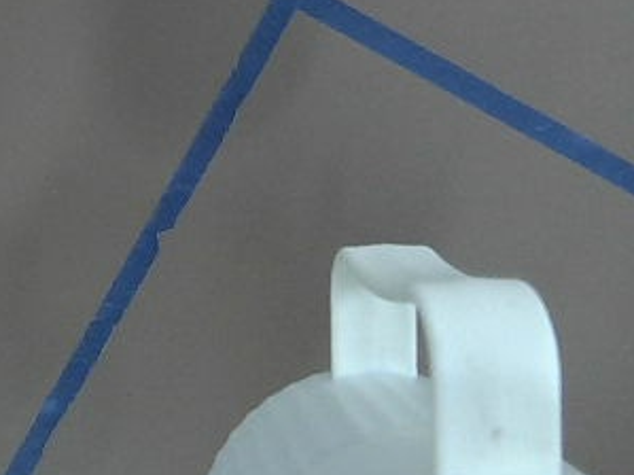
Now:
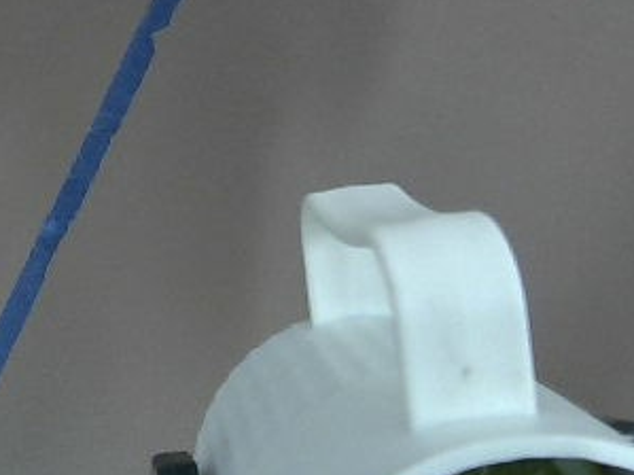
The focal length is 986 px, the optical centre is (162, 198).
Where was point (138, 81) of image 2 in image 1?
[142, 276]
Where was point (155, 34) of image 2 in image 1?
[160, 235]
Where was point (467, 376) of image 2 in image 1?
moved
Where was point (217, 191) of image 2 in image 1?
[211, 381]
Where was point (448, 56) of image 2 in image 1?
hidden
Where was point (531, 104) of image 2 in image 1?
hidden
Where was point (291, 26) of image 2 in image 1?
[289, 233]
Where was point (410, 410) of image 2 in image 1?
moved
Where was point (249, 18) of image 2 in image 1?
[249, 224]
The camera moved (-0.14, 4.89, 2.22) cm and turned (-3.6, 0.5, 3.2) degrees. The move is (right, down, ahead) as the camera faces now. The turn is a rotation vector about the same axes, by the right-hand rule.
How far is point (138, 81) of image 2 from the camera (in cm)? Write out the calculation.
Same point in image 1: (142, 276)
Lens distortion: small
Corrected for the turn = (142, 276) rotated by (3.6, -0.5, -3.2) degrees = (136, 215)
Disparity in y = 215 − 81 = 134 px
Pixels from centre = 215 − 198 = 17 px
Depth = (focal length × move down − pixels from centre × move ahead) ÷ disparity = (986 × 4.89 − 17 × 2.22) ÷ 134 = (4821.54 − 37.74) ÷ 134 = 4783.8 ÷ 134 = 35.7 cm
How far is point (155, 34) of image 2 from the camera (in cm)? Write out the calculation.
Same point in image 1: (160, 235)
Lens distortion: small
Corrected for the turn = (160, 235) rotated by (3.6, -0.5, -3.2) degrees = (152, 173)
Disparity in y = 173 − 34 = 139 px
Pixels from centre = 173 − 198 = -25 px
Depth = (focal length × move down − pixels from centre × move ahead) ÷ disparity = (986 × 4.89 − (-25) × 2.22) ÷ 139 = (4821.54 − (-55.5)) ÷ 139 = 4877.04 ÷ 139 = 35.1 cm
